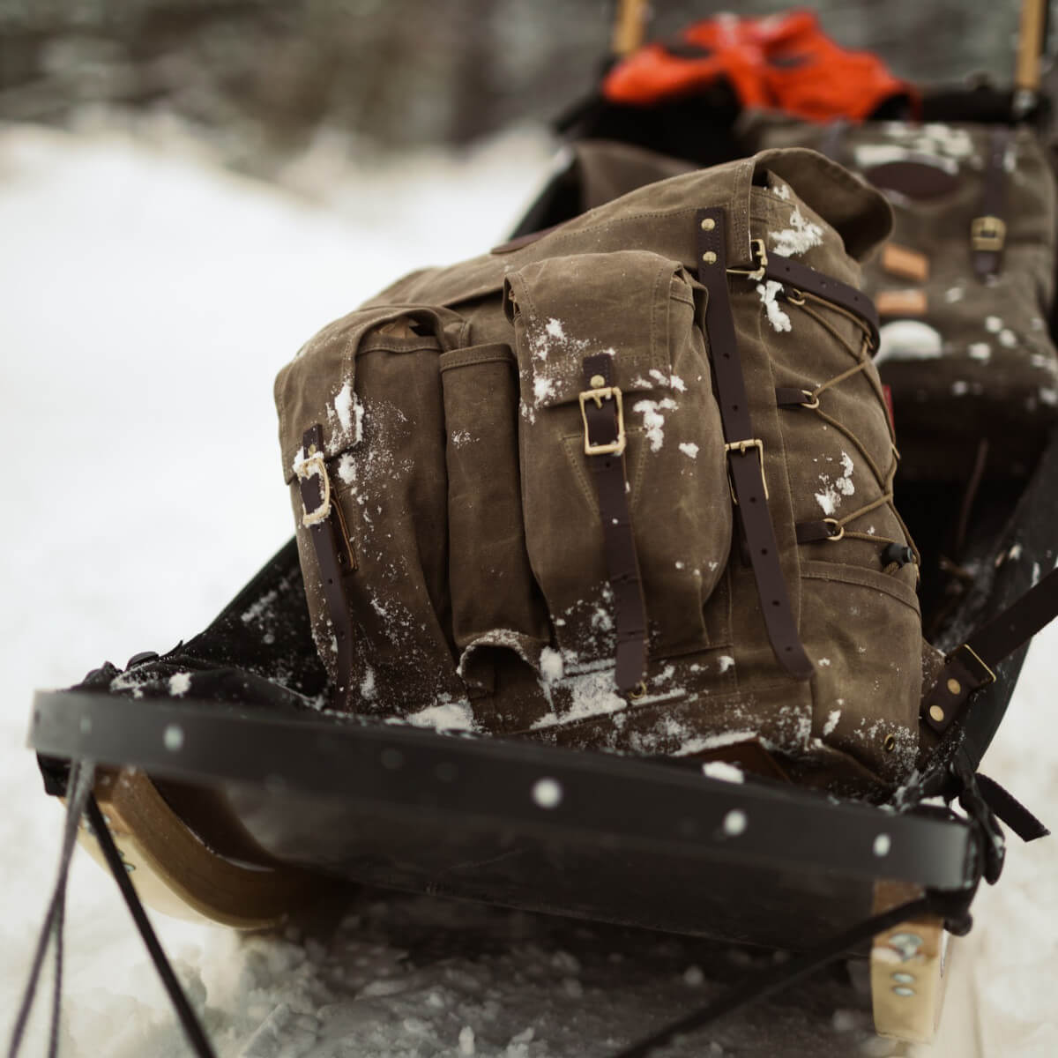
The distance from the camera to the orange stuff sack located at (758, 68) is 1.94 metres.
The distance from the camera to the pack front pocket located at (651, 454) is 1.04 metres.
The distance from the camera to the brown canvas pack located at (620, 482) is 1.03 metres.
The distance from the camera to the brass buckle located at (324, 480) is 1.10 metres.
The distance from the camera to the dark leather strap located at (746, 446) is 1.09 metres.
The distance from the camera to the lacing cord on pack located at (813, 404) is 1.13 metres.
